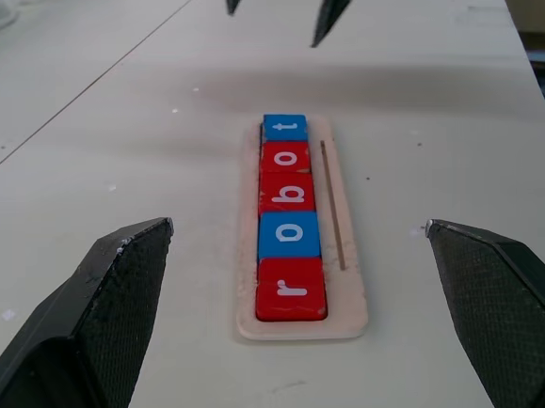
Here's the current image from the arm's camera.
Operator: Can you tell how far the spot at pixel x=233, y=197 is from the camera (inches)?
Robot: 8.7 in.
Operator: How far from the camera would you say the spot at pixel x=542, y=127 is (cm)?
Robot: 26.6 cm.
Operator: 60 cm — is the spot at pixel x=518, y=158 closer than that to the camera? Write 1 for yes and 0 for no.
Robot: 1
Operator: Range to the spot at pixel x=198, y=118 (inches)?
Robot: 11.1 in.
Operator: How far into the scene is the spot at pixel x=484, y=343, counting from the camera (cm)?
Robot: 7.9 cm.
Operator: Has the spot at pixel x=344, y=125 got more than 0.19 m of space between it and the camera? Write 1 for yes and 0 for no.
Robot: 1
